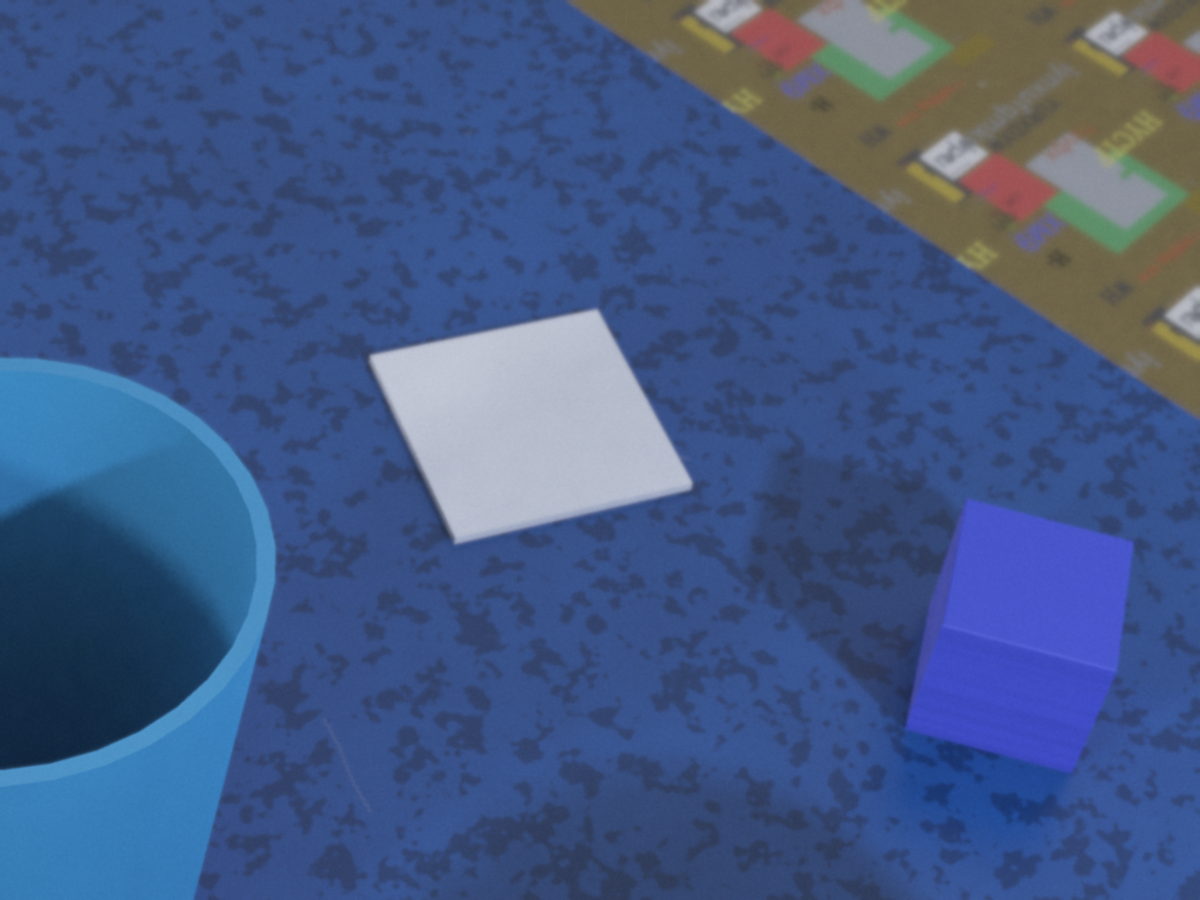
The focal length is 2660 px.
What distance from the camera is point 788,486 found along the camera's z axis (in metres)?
0.596

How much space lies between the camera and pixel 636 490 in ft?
1.925

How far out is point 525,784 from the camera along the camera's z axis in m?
0.533

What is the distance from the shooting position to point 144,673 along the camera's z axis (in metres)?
0.487

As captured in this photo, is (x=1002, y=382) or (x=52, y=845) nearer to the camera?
(x=52, y=845)

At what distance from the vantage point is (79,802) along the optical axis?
0.405 meters

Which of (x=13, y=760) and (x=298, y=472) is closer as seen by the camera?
(x=13, y=760)

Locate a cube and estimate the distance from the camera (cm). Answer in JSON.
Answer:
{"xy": [1021, 636], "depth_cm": 52.8}

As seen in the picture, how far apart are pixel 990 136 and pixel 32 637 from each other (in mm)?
1470

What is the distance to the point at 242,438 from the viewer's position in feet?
1.921

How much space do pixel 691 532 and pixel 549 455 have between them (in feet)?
0.119

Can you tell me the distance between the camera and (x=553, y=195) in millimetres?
651

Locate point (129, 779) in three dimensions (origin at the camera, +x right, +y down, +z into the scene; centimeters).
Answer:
(-7.2, 5.1, 40.7)

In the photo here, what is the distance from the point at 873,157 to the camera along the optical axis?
6.087 feet

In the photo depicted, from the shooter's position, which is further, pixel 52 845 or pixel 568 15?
pixel 568 15

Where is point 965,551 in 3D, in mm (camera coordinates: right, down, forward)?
(75, 21, 542)

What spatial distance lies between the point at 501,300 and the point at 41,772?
0.821 feet

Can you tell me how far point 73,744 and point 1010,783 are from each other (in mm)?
190
